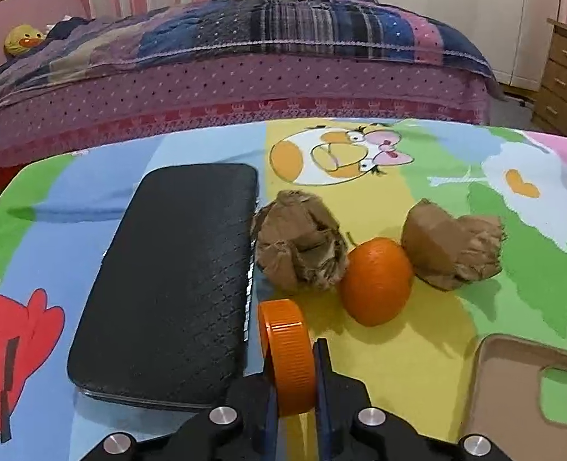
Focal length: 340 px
Query: Let me check the distance from the black case at (174, 280) to the colourful tabletop at (385, 380). A rough figure will do. Answer in a sentence.
Result: The segment joining the black case at (174, 280) and the colourful tabletop at (385, 380) has a length of 4 inches.
Query: Let me check the distance from the spot at (515, 181) to the orange bottle cap at (286, 364). A rough figure will do. Answer in a sentence.
Result: The segment joining the spot at (515, 181) and the orange bottle cap at (286, 364) has a length of 10 inches.
Query: Let me check the distance from the spot at (414, 30) to the spot at (398, 404). A rough figure will do. Answer in a sentence.
Result: The segment joining the spot at (414, 30) and the spot at (398, 404) has a length of 38 inches.
Query: Let me check the distance from the spot at (299, 237) to the spot at (294, 85). A rough figure will do. Answer in a sentence.
Result: The segment joining the spot at (299, 237) and the spot at (294, 85) has a length of 32 inches.
Query: Let me check the distance from the spot at (84, 20) to the spot at (91, 91). A rough figure will do. Answer in a sentence.
Result: The segment joining the spot at (84, 20) and the spot at (91, 91) has a length of 73 inches.
Query: Compare the depth of the colourful tabletop at (385, 380) and the black case at (174, 280). Which is farther? Answer in a sentence.
Result: Seen from the camera, of the colourful tabletop at (385, 380) and the black case at (174, 280) the further one is the black case.
Query: What depth does the camera see the orange bottle cap at (286, 364) at? A rough figure will do. Answer in a sentence.
Result: As far as I can tell, the orange bottle cap at (286, 364) is 3 inches from the camera.
